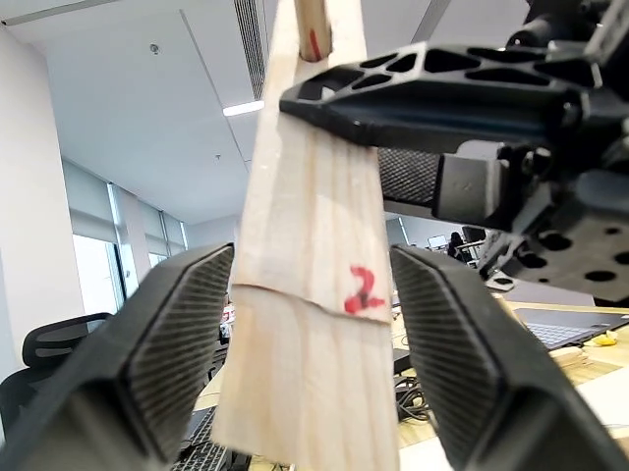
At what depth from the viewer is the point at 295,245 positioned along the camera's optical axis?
0.321 ft

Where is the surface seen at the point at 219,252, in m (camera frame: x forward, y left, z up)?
(0.091, 0.029, -0.003)

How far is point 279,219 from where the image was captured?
10.1 cm

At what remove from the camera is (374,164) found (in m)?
0.110

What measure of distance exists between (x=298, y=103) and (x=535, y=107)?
0.263ft

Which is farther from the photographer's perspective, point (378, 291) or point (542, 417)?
point (378, 291)

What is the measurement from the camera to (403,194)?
14.8 centimetres

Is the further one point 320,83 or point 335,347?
point 320,83

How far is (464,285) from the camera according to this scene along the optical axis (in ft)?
0.217

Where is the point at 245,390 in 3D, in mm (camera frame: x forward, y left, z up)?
(84, 19, -42)

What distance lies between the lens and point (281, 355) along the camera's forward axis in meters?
0.087

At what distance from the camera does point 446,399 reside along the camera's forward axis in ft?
0.204

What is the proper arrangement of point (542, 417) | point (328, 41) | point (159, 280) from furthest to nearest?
point (328, 41), point (159, 280), point (542, 417)

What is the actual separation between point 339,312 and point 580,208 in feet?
0.293

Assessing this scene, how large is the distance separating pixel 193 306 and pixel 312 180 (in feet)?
0.190

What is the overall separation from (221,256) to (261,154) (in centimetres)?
4.3

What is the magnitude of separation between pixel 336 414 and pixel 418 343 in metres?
0.030

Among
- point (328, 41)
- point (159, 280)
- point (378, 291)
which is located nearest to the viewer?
point (159, 280)

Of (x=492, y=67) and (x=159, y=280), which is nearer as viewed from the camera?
(x=159, y=280)

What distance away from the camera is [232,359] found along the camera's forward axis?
0.288 feet

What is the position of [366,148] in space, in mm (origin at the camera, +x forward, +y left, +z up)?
(112, -20, 36)

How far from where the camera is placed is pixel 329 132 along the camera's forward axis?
112mm
